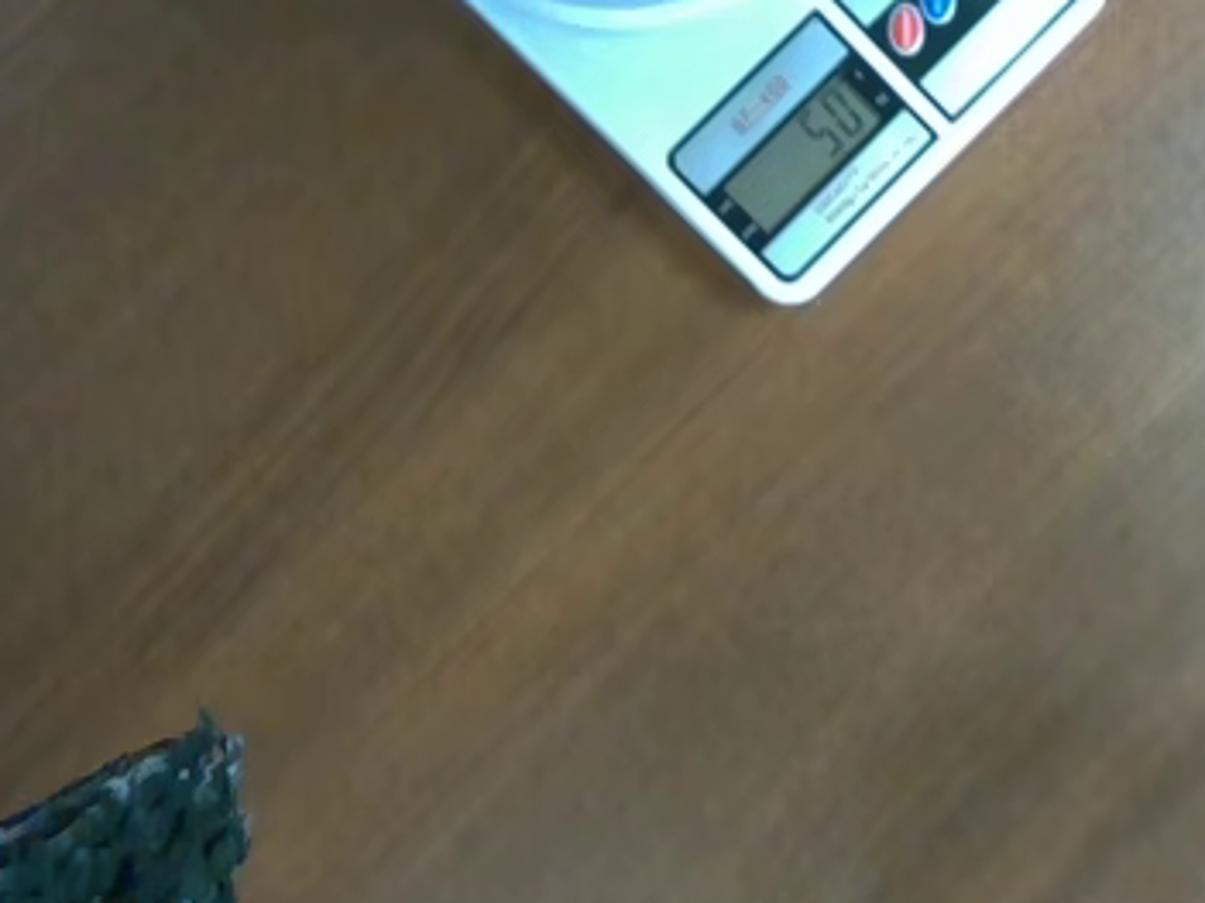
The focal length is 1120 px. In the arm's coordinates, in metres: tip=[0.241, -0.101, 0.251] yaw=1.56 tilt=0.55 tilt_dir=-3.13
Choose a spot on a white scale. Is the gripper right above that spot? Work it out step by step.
White scale: pixel (791, 87)
Where the gripper would land: (779, 602)
Error right in the picture ≈ 0.001 m
Error up in the picture ≈ 0.160 m
Picture right, in the arm's axes = (cos(yaw), sin(yaw)) = (cos(1.56), sin(1.56)) = (0.011, 1.000)
Picture up, in the arm's axes = (-sin(yaw), cos(yaw)) = (-1.000, 0.011)
Move = error right · picture right + error up · picture up = 0.001 · (0.011, 1.000) + 0.160 · (-1.000, 0.011) = (-0.160, 0.003) m
Target = tip + move = (0.241, -0.101) + (-0.160, 0.003) = (0.081, -0.098) m
Distance to move = √((-0.160)² + 0.003²) = 0.160 m
Lined up (within 0.02 m)? 0.160 ≥ 0.02, so no
